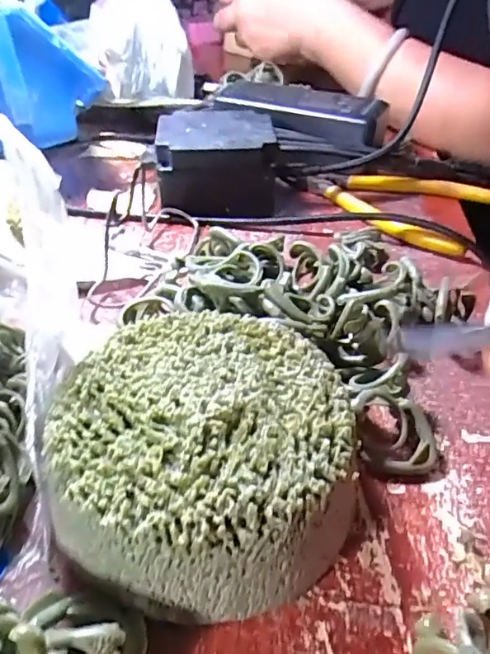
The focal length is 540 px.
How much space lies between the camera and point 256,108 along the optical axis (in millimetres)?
401

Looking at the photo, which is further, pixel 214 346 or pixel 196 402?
pixel 214 346

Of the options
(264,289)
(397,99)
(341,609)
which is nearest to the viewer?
(341,609)

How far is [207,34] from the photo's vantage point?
2.369 feet

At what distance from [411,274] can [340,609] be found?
0.160 metres

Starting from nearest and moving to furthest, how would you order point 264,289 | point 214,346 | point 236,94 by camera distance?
1. point 214,346
2. point 264,289
3. point 236,94

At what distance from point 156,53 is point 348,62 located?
0.182m

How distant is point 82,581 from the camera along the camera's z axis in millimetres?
166

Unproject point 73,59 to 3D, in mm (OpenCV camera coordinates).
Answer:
(-109, -169, 338)

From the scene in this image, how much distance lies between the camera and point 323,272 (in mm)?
280

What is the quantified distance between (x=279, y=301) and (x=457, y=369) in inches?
3.61

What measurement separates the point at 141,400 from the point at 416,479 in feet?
0.358

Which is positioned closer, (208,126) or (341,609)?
(341,609)

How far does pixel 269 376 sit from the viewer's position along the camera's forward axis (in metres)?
0.189

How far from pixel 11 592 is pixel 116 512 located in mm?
55

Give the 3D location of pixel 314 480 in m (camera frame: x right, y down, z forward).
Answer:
(0.020, 0.045, 0.158)

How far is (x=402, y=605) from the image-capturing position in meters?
0.170

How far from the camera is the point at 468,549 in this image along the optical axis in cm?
18.4

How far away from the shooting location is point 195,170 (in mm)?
345

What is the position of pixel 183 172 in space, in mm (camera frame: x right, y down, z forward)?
(-40, -100, 348)

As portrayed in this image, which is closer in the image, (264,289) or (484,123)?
(264,289)

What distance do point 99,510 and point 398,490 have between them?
11.2 cm

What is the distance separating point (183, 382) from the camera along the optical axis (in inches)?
7.21
